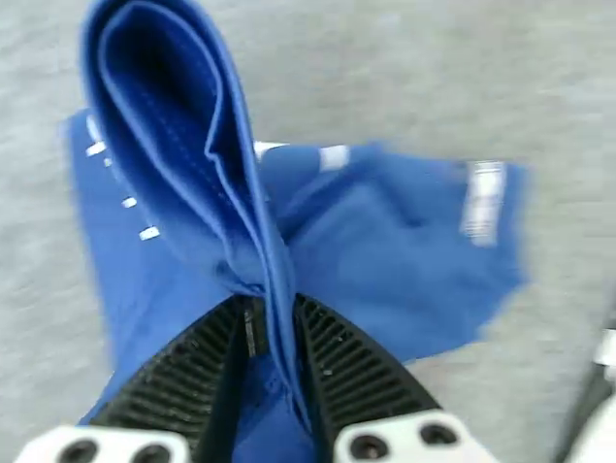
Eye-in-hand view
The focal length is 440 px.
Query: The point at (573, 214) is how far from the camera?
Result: Looks like 0.254 meters.
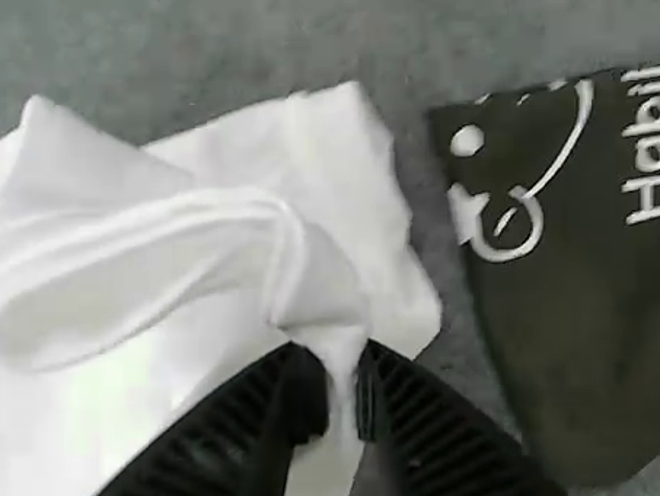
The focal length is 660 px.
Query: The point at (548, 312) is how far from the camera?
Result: Looks like 0.250 meters.
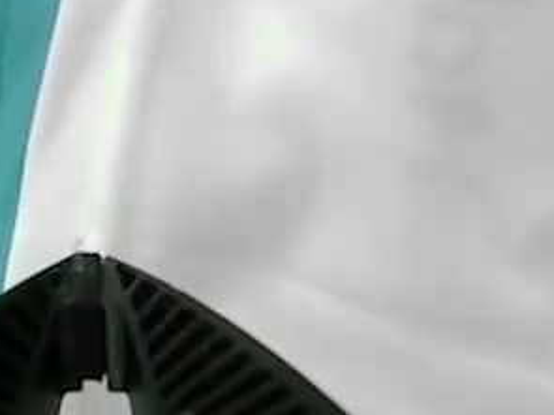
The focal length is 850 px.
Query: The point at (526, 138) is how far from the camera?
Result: Looks like 0.173 meters.
